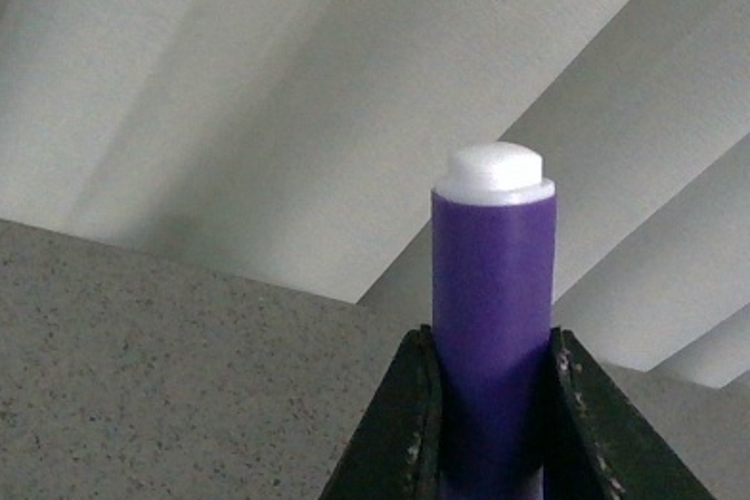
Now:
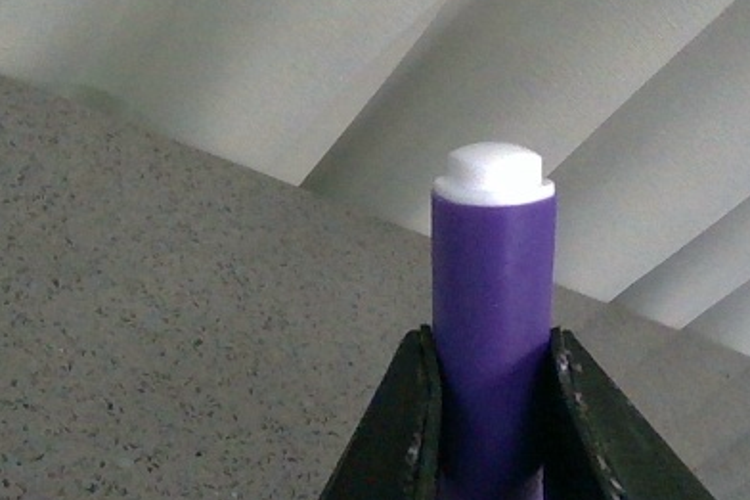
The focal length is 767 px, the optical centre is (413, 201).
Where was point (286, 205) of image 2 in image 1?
[345, 327]
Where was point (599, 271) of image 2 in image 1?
[640, 346]
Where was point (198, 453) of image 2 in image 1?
out of view
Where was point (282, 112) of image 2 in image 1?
[340, 249]
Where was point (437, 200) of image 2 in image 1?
moved
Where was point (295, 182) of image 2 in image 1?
[353, 301]
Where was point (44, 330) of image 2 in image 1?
[154, 493]
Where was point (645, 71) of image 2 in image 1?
[672, 191]
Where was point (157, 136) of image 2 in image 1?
[233, 277]
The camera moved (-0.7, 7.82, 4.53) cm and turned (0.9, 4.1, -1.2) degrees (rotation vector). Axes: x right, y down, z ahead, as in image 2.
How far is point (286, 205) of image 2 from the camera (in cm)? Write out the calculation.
Same point in image 1: (345, 327)
Lens distortion: small
Without the rotation = (345, 327) rotated by (-0.9, -4.1, 1.2) degrees = (286, 339)
Parallax in y = 339 - 205 = 134 px
Pixels from centre = 339 - 201 = 138 px
Depth = (focal length × move down - pixels from centre × move ahead) / parallax = (767 × 7.82 - 138 × 4.53) / 134 = (5997.94 - 625.14) / 134 = 5372.8 / 134 = 40.1 cm
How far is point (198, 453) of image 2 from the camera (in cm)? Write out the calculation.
Same point in image 1: out of view, so can't triangulate
Depth ≈ 26.3 cm
